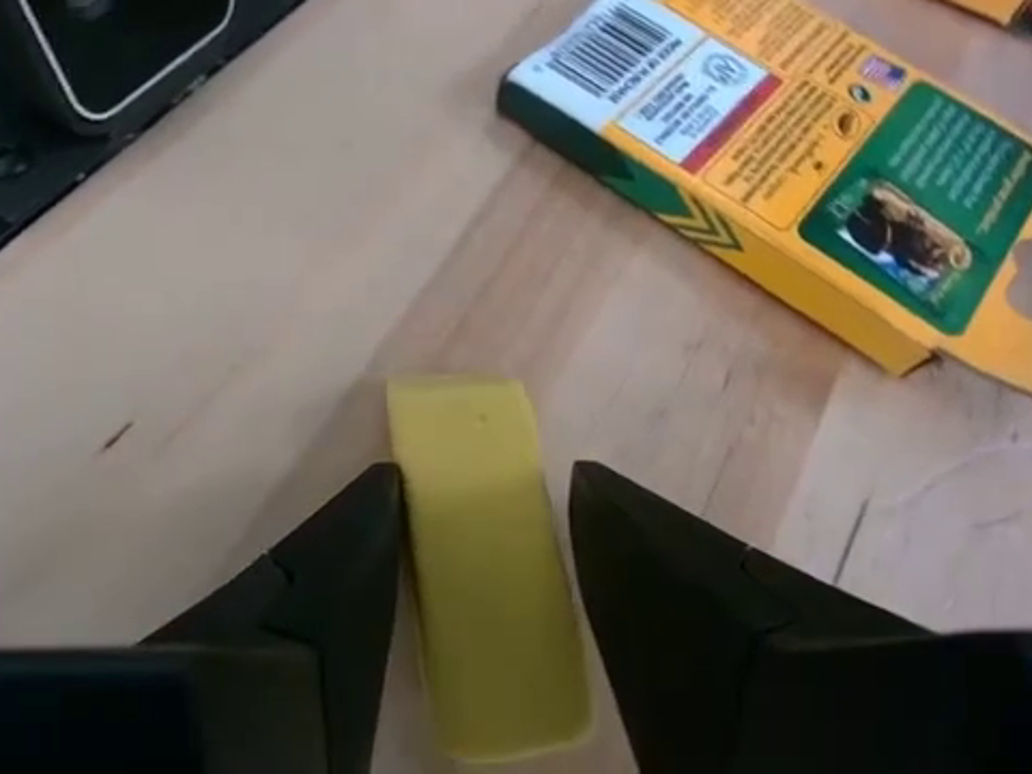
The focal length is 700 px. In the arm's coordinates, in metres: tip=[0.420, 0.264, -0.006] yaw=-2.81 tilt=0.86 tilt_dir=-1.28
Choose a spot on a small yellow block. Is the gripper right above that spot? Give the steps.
Small yellow block: at (489, 564)
Spot straight below the gripper: (498, 499)
Error right in the image ≈ -0.002 m
Error up in the image ≈ -0.011 m
Image right, in the arm's axes = (cos(yaw), sin(yaw)) = (cos(-2.81), sin(-2.81)) = (-0.946, -0.326)
Image up, in the arm's axes = (-sin(yaw), cos(yaw)) = (0.326, -0.946)
Move = error right × image right + error up × image up = -0.002 × (-0.946, -0.326) + (-0.011) × (0.326, -0.946) = (-0.002, 0.011) m
Goal = tip + move = (0.420, 0.264) + (-0.002, 0.011) = (0.418, 0.275) m
Distance to move = √((-0.002)² + 0.011²) = 0.011 m
Lined up (within 0.02 m)? 0.011 < 0.02, so yes
